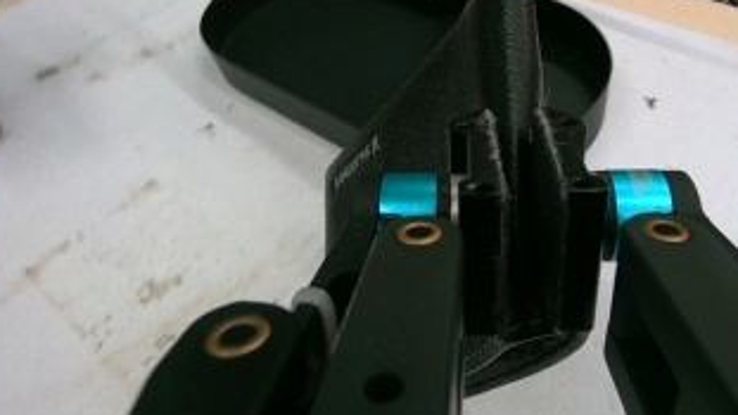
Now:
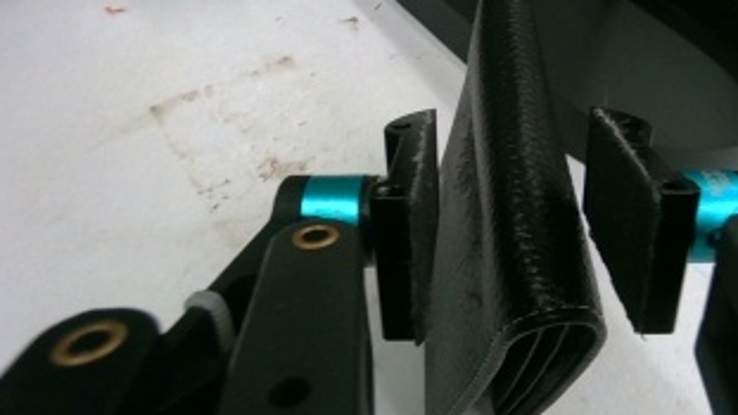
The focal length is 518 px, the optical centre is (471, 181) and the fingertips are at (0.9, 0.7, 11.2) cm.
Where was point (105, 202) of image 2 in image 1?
out of view
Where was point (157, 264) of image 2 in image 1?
out of view
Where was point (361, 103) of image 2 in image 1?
[227, 202]
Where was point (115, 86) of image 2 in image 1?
out of view
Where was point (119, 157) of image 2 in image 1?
[0, 328]
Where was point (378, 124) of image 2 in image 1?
[245, 217]
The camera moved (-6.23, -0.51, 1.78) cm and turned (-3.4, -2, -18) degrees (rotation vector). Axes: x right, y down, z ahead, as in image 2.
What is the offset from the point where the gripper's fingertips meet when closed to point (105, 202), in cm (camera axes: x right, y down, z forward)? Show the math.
In image 1: out of view, so can't triangulate
Depth: about 22.0 cm
Right of the camera: about -15.7 cm
Down from the camera: about 0.9 cm
From the fingertips = (right, down, depth) - fingertips = (-15.7, 0.9, 22.0) - (0.9, 0.7, 11.2) = (-16.6, 0.2, 10.8) cm
If I closed now, would that point be between the fingertips? no
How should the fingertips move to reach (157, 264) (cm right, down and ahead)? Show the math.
In image 1: out of view, so can't triangulate
Depth: about 20.5 cm
Right of the camera = (x - centre x) * depth / focal length = (157 - 471) * 20.5 / 518 = -12.4 cm
Down from the camera = (y - centre y) * depth / focal length = (264 - 181) * 20.5 / 518 = 3.3 cm
From the fingertips = (right, down, depth) - fingertips = (-12.4, 3.3, 20.5) - (0.9, 0.7, 11.2) = (-13.3, 2.6, 9.3) cm
If I closed now, would that point be between the fingertips? no
